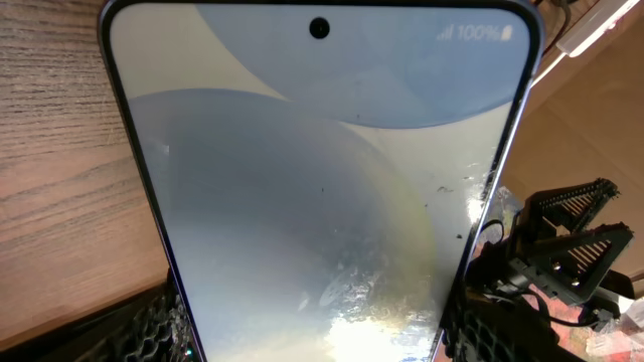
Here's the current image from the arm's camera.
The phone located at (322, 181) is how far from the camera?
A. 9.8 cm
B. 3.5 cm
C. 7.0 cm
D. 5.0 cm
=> C
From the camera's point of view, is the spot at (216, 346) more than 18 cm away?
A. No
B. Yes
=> A
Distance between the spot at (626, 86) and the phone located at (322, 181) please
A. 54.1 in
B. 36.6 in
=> B
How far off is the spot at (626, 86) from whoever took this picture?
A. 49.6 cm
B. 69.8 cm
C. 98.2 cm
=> B
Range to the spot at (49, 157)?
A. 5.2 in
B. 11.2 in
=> A
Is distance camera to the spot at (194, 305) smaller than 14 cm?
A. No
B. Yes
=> B
